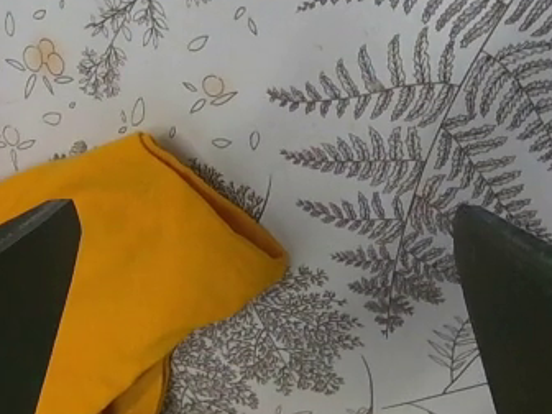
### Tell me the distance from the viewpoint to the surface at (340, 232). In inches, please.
8 in.

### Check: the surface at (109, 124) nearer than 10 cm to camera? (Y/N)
N.

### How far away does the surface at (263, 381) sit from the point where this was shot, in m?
0.25 m.

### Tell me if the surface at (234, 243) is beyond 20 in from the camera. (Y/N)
N.

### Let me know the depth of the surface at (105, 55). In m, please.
0.21 m.

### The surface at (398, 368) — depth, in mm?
225 mm.

